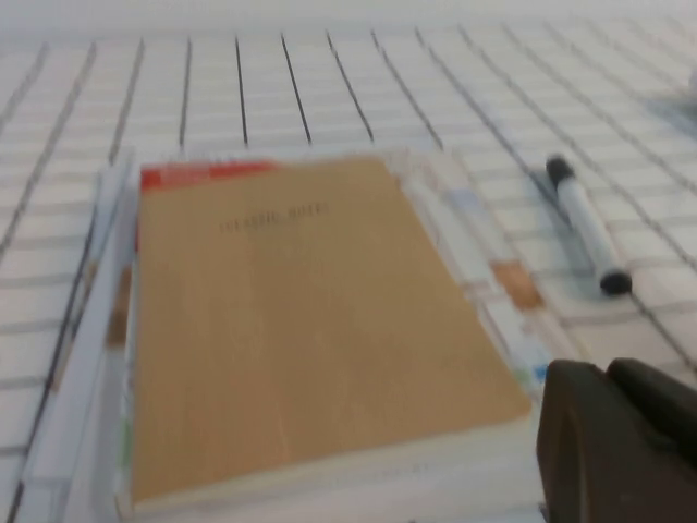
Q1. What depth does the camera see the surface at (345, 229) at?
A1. 31.8 cm

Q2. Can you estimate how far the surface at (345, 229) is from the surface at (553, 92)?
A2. 30.0 cm

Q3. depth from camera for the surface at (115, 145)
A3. 46.3 cm

